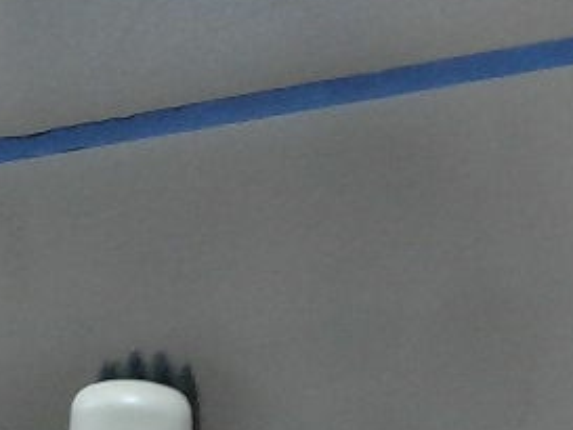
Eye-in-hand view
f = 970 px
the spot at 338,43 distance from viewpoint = 0.366 metres
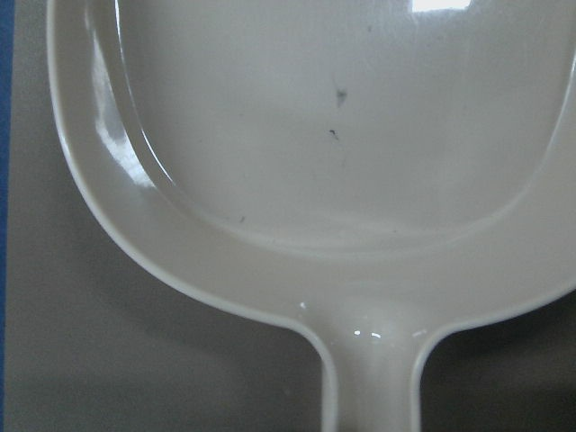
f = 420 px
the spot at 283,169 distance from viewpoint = 0.187 metres
